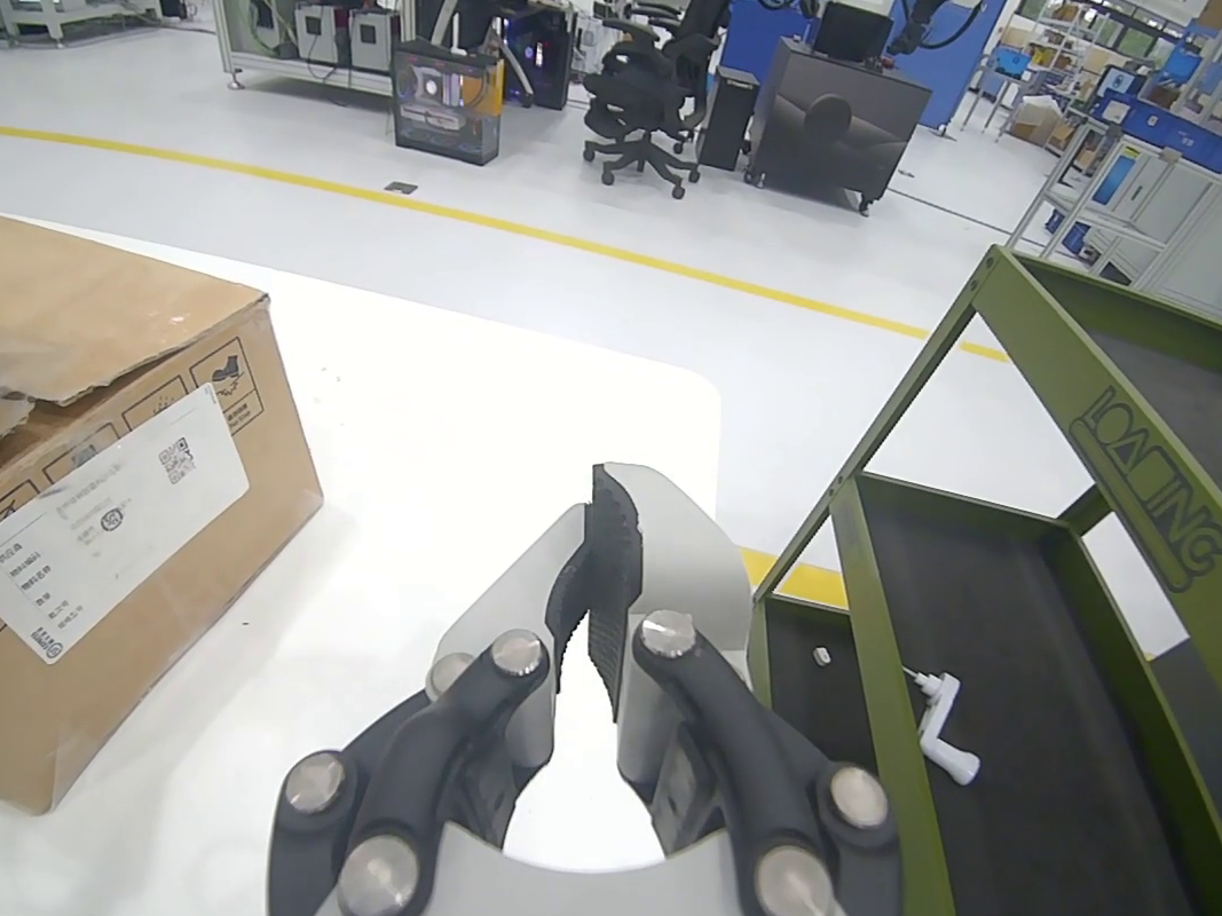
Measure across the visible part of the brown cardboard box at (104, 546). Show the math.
True span ≈ 26.9 cm
Endpoints: (104, 246), (104, 741)
Apparent span = 741 - 246 = 495 px
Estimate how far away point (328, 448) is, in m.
0.45
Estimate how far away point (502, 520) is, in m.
0.42
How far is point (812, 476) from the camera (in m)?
1.52
